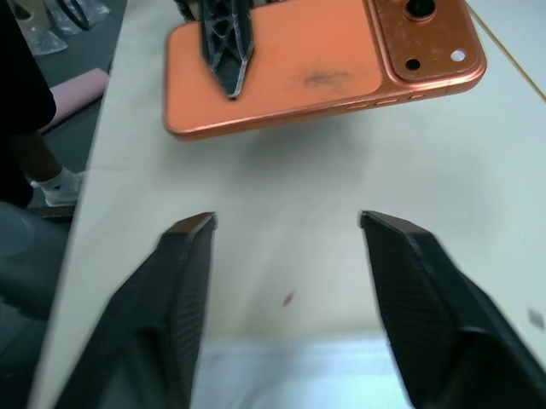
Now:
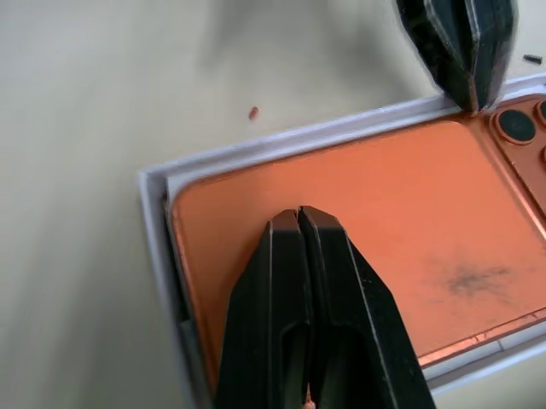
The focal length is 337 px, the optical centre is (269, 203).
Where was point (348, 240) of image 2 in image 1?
on the gripper
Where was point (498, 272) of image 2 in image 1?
moved
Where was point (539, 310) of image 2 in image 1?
moved
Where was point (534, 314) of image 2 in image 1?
moved
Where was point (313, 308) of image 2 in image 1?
on the gripper
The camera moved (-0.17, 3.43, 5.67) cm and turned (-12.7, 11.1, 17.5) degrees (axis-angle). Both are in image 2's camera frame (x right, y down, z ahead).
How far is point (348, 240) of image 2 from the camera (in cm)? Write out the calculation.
In image 1: it moves with the camera, so can't triangulate
Depth by eye ≈ 7.3 cm
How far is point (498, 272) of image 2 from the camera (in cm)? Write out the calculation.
In image 1: it moved, so can't triangulate
Depth by eye ≈ 10.1 cm
